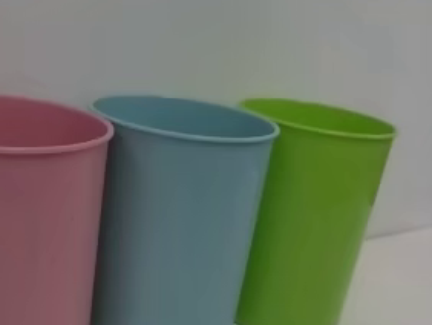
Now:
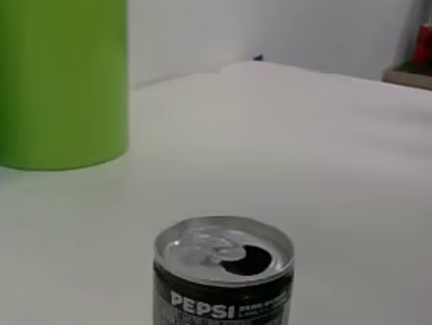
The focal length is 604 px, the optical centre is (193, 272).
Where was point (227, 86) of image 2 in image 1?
[424, 257]
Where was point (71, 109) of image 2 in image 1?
[304, 291]
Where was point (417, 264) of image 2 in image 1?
out of view
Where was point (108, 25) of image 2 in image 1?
[354, 228]
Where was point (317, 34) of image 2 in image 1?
out of view
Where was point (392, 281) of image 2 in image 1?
out of view
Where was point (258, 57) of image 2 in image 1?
out of view
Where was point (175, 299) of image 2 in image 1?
out of view
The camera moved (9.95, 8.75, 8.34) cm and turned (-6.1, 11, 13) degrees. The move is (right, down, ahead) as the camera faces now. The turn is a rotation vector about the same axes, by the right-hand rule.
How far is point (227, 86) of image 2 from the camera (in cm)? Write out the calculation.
Same point in image 1: (424, 257)
Lens distortion: small
Without the rotation = (424, 257) rotated by (6.1, -11, -13) degrees = (286, 158)
Disparity in y = 158 − 86 = 72 px
Pixels from centre = 158 − 272 = -114 px
Depth = (focal length × move down − pixels from centre × move ahead) ÷ disparity = (604 × 8.75 − (-114) × 8.34) ÷ 72 = (5285 − (-950.76)) ÷ 72 = 6235.76 ÷ 72 = 86.6 cm
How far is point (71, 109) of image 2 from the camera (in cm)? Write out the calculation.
Same point in image 1: (304, 291)
Lens distortion: small
Without the rotation = (304, 291) rotated by (6.1, -11, -13) degrees = (182, 215)
Disparity in x = 182 − 71 = 111 px
Pixels from centre = 182 − 193 = -11 px
Depth = (focal length × move right − pixels from centre × move ahead) ÷ disparity = (604 × 9.95 − (-11) × 8.34) ÷ 111 = (6009.8 − (-91.74)) ÷ 111 = 6101.54 ÷ 111 = 55.0 cm
